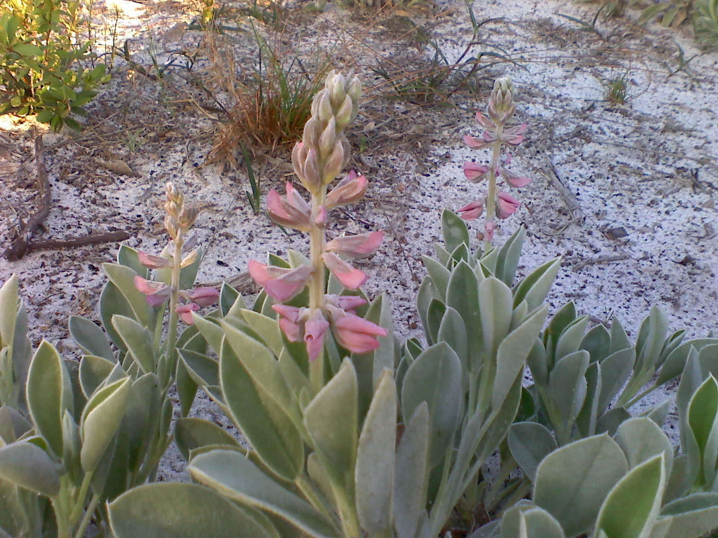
From the lens, the pink petal located at (356, 245) is about 37 centimeters away.
The z-distance from the camera to the green leaf located at (377, 458) is 34 centimeters.
The flower stem located at (317, 284) appears at a camera distance of 38 centimeters.
